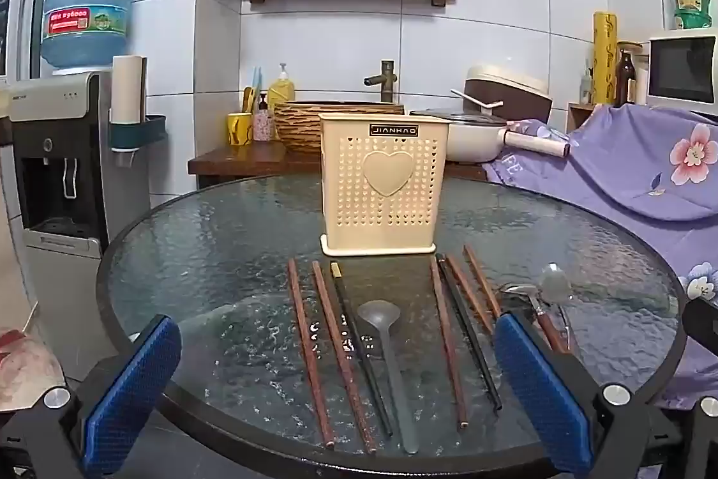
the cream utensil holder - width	13.4 centimetres
